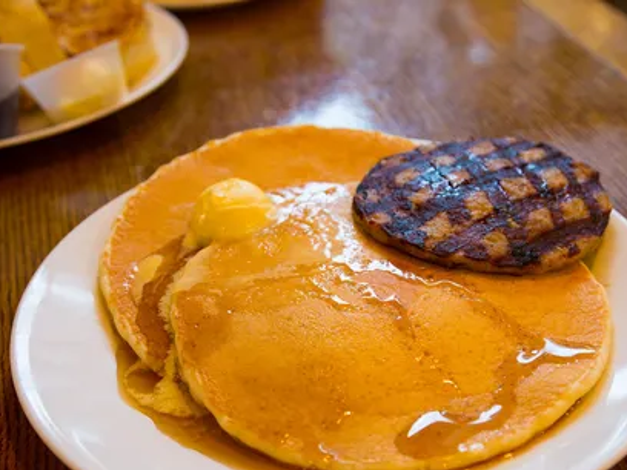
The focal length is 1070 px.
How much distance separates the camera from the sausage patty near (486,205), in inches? 17.6 inches
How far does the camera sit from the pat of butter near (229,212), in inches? 17.6 inches
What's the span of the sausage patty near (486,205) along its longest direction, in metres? 0.105 metres
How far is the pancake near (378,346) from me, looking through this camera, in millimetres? 392 millimetres
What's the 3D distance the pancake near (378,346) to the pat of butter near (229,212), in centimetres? 9.7 centimetres
